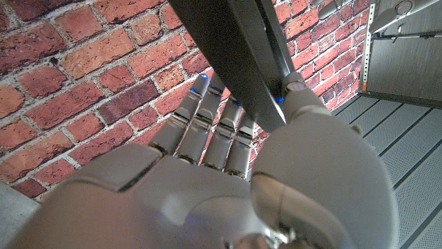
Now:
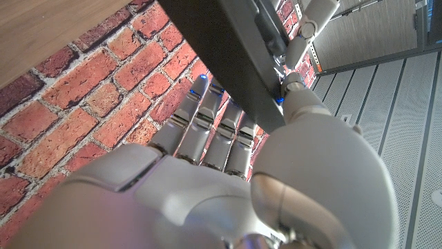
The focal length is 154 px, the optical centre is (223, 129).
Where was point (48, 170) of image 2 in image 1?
[83, 76]
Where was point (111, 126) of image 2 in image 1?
[145, 57]
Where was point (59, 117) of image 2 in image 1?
[103, 29]
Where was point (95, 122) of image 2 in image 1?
[132, 48]
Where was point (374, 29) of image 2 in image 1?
out of view
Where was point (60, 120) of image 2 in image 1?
[103, 33]
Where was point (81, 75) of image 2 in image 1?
out of view
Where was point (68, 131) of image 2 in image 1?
[107, 46]
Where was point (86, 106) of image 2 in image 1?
[129, 28]
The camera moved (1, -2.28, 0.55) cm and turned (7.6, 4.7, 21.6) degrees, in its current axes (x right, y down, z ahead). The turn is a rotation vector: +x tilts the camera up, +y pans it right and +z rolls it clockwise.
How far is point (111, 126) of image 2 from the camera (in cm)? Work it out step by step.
Match in image 1: (145, 57)
Lens distortion: small, but non-square pixels can throw off triangulation
Depth ≈ 46.4 cm
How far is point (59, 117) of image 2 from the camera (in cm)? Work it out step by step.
Match in image 1: (103, 29)
Lens distortion: small, but non-square pixels can throw off triangulation
Depth ≈ 40.5 cm
